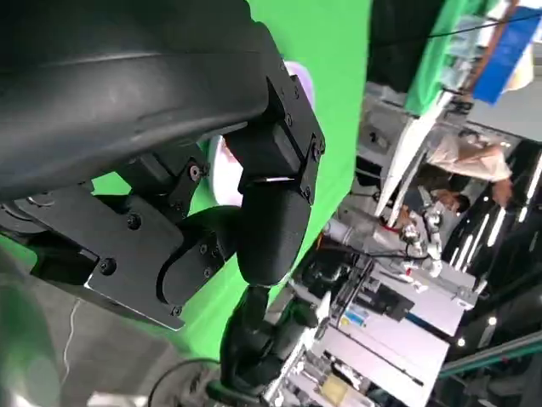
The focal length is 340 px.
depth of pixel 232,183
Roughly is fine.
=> about 0.4 meters
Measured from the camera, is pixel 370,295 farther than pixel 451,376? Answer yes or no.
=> no
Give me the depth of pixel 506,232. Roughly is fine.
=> about 3.9 meters
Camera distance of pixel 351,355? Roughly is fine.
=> about 2.9 meters
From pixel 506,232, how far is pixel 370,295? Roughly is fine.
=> about 2.3 meters
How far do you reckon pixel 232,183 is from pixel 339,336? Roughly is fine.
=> about 2.9 meters
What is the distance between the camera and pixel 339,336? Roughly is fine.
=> about 2.9 meters
